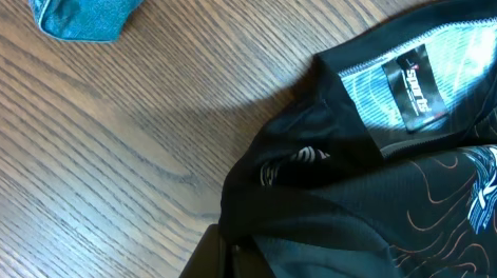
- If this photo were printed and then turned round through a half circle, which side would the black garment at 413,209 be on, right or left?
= left
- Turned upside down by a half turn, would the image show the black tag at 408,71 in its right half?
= no
